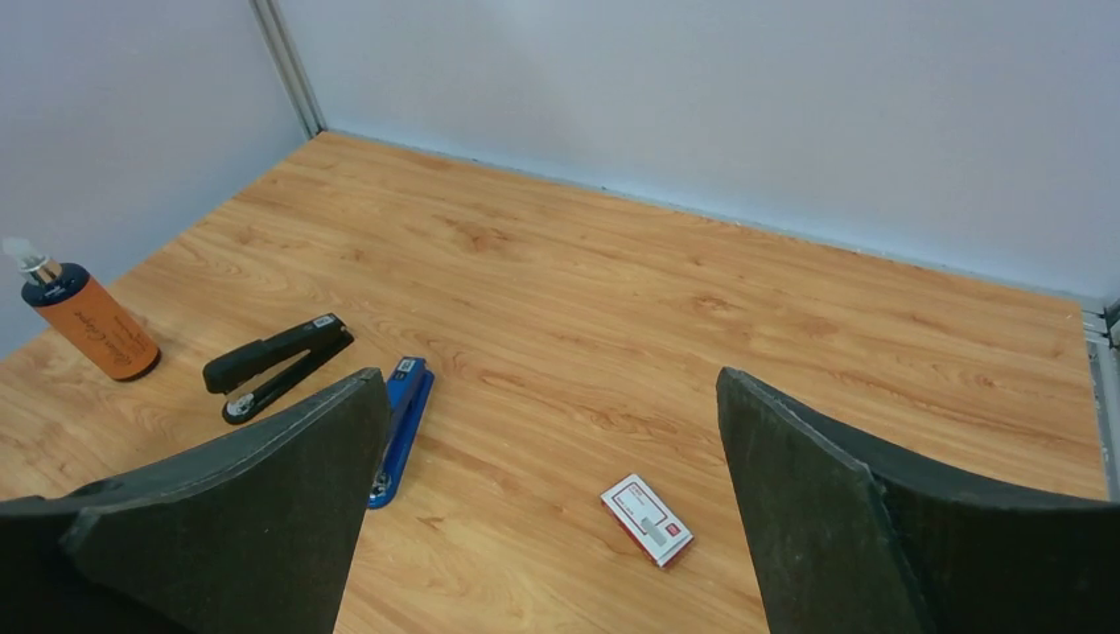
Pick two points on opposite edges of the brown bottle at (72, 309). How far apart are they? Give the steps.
Physical span: about 5.9 cm
Opposite edges: (55, 329), (97, 283)
Apparent span = sqrt((97 - 55)^2 + (329 - 283)^2) = 62 px
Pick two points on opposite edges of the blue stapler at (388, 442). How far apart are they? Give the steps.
Physical span: about 14.6 cm
Opposite edges: (368, 505), (417, 358)
Apparent span = sqrt((417 - 368)^2 + (505 - 358)^2) = 155 px
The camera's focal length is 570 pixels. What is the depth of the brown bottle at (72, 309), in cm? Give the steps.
Distance = focal length * physical span / apparent span = 570 * 5.9 / 62 = 54.2 cm
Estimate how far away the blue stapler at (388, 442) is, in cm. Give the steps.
Distance = focal length * physical span / apparent span = 570 * 14.6 / 155 = 53.7 cm
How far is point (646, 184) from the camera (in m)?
0.799
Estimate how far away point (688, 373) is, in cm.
58.6
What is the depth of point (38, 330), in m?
0.738
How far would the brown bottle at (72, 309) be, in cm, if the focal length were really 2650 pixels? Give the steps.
Distance = focal length * physical span / apparent span = 2650 * 5.9 / 62 = 252.2 cm
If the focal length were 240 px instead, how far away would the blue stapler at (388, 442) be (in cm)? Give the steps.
Distance = focal length * physical span / apparent span = 240 * 14.6 / 155 = 22.6 cm
